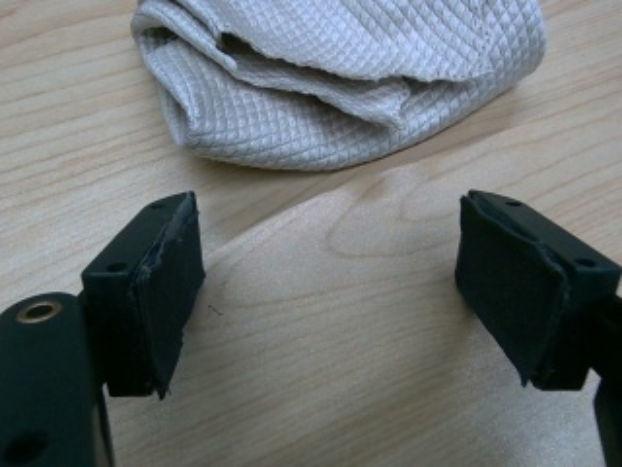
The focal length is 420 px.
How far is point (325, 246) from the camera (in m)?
0.108
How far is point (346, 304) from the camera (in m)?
0.102
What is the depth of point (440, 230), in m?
0.111
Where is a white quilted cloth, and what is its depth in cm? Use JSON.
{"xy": [310, 84], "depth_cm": 10.6}
